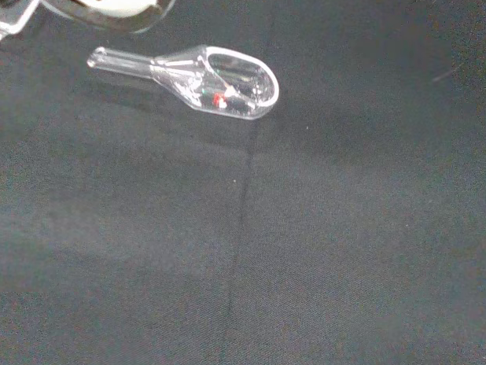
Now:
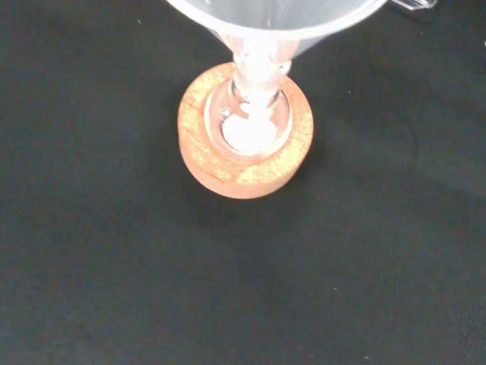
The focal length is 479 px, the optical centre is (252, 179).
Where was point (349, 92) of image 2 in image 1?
out of view
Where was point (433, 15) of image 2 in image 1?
[29, 40]
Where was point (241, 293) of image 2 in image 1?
out of view
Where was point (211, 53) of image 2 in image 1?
out of view
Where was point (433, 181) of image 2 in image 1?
[11, 244]
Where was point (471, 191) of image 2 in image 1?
[70, 246]
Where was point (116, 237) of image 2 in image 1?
out of view
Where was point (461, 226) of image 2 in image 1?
[51, 299]
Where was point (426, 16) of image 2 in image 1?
[18, 43]
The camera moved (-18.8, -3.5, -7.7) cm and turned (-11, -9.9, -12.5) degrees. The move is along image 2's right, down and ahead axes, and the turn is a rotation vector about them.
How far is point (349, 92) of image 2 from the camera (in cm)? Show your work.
Match in image 1: out of view, so can't triangulate
Estimated depth ≈ 32.6 cm
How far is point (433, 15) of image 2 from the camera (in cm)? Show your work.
Match in image 1: (29, 40)
Lens distortion: small
Without the rotation = (29, 40) rotated by (11, 9.9, 12.5) degrees = (154, -93)
Disparity in x = 154 − 433 = -279 px
Pixels from centre = 154 − 252 = -98 px
Depth = (focal length × move right − pixels from centre × move ahead) ÷ disparity = (479 × (-18.8) − (-98) × (-7.7)) ÷ (-279) = (-9005.2 − 754.6) ÷ (-279) = -9759.8 ÷ (-279) = 35.0 cm
